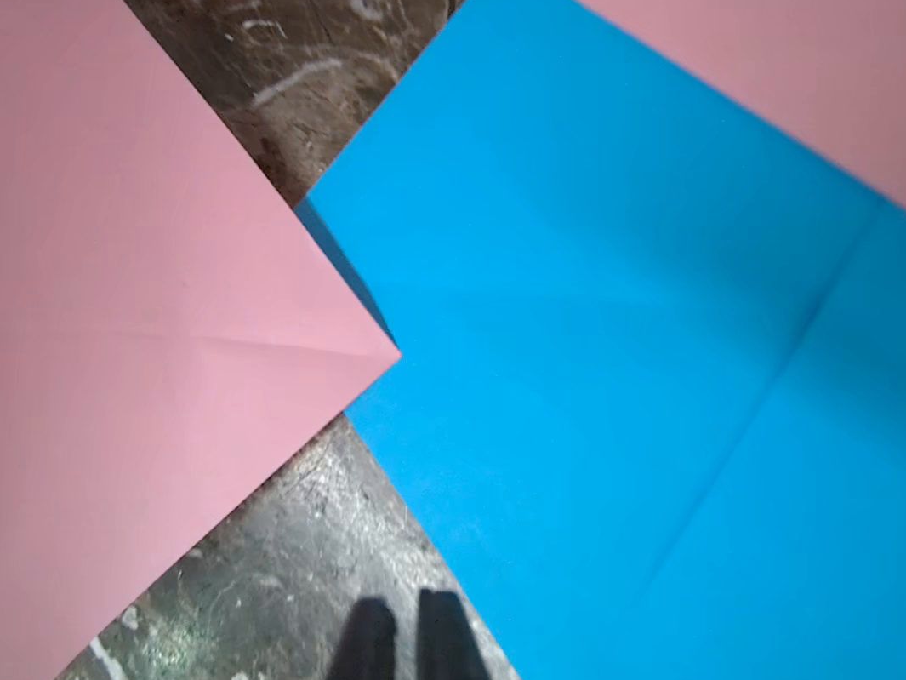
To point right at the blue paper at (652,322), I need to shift 7.0 centimeters right and 1.0 centimeters up.
